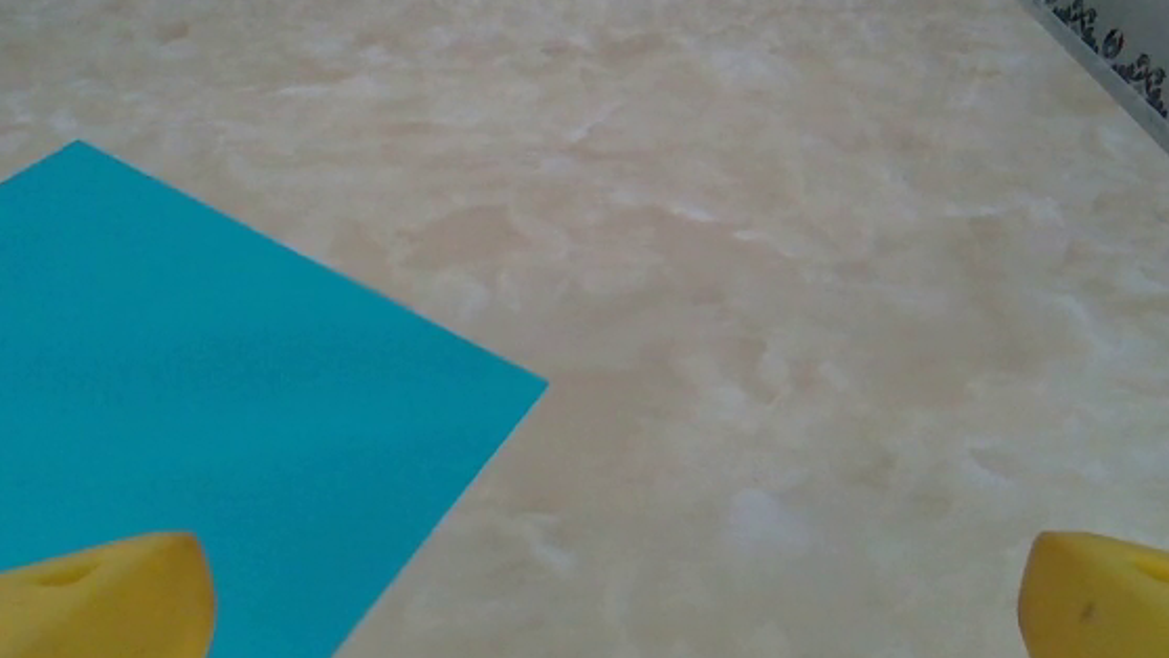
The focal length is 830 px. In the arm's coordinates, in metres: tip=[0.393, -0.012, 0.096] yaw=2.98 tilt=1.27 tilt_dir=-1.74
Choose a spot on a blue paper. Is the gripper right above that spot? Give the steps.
Blue paper: at (158, 371)
Spot straight below the gripper: below the picture
Error right in the picture ≈ -0.120 m
Error up in the picture ≈ 0.095 m
Picture right, in the arm's axes = (cos(yaw), sin(yaw)) = (cos(2.98), sin(2.98)) = (-0.987, 0.161)
Picture up, in the arm's axes = (-sin(yaw), cos(yaw)) = (-0.161, -0.987)
Move = error right × picture right + error up × picture up = -0.120 × (-0.987, 0.161) + 0.095 × (-0.161, -0.987) = (0.103, -0.113) m
New position = tip + move = (0.393, -0.012) + (0.103, -0.113) = (0.496, -0.125) m
Length of the move = √(0.103² + (-0.113)²) = 0.153 m
Lined up (within 0.02 m)? 0.153 ≥ 0.02, so no
